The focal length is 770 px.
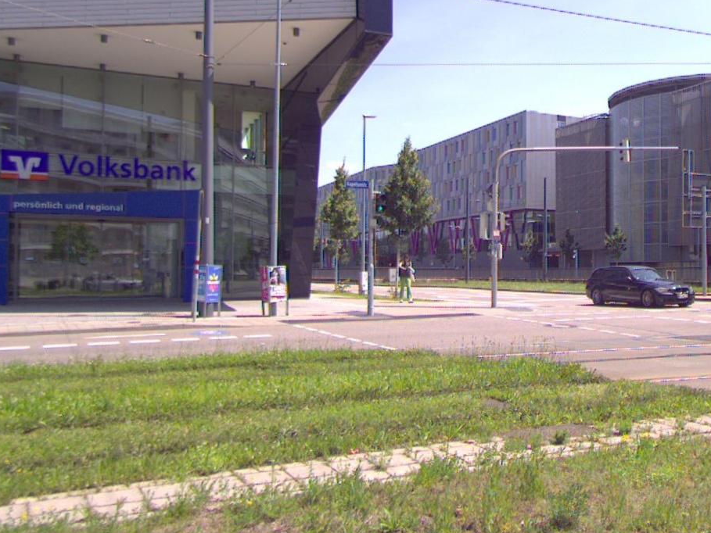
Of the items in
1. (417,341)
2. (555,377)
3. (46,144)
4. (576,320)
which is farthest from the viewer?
(46,144)

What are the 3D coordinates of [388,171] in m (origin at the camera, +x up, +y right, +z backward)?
(4.01, 1.52, -33.97)

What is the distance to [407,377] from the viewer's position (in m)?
8.80

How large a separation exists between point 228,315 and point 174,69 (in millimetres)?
14709

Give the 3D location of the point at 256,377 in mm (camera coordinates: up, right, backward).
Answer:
(-1193, -1045, -8956)

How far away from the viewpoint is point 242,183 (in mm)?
32958

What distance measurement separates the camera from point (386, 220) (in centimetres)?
3365

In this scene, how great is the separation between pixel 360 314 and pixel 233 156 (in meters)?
14.6

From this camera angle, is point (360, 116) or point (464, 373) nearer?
point (464, 373)

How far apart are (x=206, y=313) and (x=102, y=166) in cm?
1328

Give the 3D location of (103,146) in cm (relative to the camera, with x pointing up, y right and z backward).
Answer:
(429, -910, -3075)

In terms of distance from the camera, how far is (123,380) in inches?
345

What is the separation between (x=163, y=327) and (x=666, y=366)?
1051 centimetres

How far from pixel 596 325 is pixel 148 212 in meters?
19.9

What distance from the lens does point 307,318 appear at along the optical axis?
18.7 metres

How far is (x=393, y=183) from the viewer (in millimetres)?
33971

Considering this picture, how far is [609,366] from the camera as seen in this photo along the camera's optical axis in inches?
384

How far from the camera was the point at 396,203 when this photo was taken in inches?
1345

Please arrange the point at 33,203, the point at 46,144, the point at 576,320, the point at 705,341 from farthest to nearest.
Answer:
the point at 46,144 > the point at 33,203 > the point at 576,320 > the point at 705,341

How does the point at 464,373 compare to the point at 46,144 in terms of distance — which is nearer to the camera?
the point at 464,373

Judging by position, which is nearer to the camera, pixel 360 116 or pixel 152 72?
pixel 152 72

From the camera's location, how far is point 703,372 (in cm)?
914

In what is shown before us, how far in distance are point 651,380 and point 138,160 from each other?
25932mm
